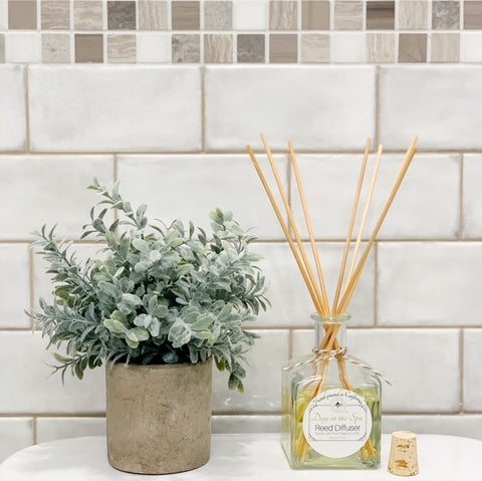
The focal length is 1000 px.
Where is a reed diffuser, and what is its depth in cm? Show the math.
Position in the image: (330, 372)
Edges: (330, 465), (367, 143)
Size in the image = √((367 - 330)² + (465 - 143)²) = 324 px
Physical size ≈ 24.0 cm
Distance from the camera = focal length · physical size / size in the image = 1000 · 24.0 / 324 = 74.1 cm
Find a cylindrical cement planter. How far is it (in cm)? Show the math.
Position in the image: (159, 417)
Edges: (147, 473), (169, 365)
Size in the image = √((169 - 147)² + (473 - 365)²) = 110 px
Physical size ≈ 7.9 cm
Distance from the camera = focal length · physical size / size in the image = 1000 · 7.9 / 110 = 71.8 cm
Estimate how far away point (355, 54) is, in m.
0.822
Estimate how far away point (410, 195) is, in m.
0.825
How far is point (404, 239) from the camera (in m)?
0.827
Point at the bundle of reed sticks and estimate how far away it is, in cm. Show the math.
Position in the image: (351, 272)
Edges: (303, 462), (370, 140)
Size in the image = √((370 - 303)² + (462 - 140)²) = 329 px
Physical size ≈ 24.8 cm
Distance from the camera = focal length · physical size / size in the image = 1000 · 24.8 / 329 = 75.4 cm
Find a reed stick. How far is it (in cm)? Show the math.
Position in the image: (351, 227)
Edges: (333, 313), (368, 139)
Size in the image = √((368 - 333)² + (313 - 139)²) = 177 px
Physical size ≈ 13.9 cm
Distance from the camera = focal length · physical size / size in the image = 1000 · 13.9 / 177 = 78.5 cm
